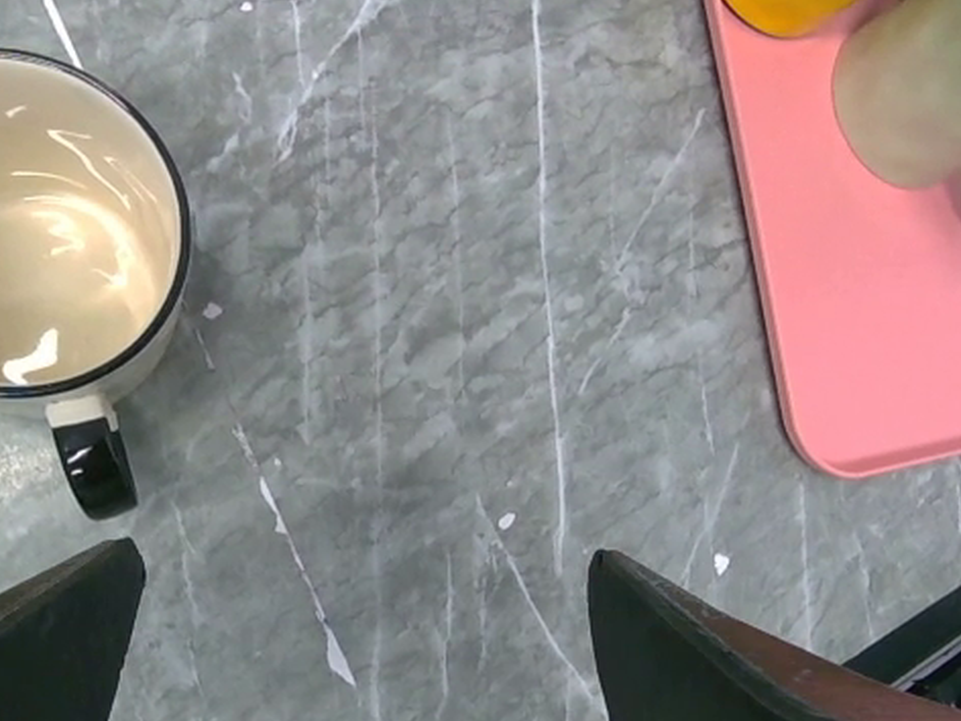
In the camera's view, which direction should the gripper travel to get farther from the black-rimmed cream mug, left or right?
right
If a tag for the gripper must sit beside it facing the black-rimmed cream mug, should it go on the gripper's left or right side?
left
If the goal is to get the pink tray at (905,312) farther from the photo's vertical midline, should I tap its right or left side?
left
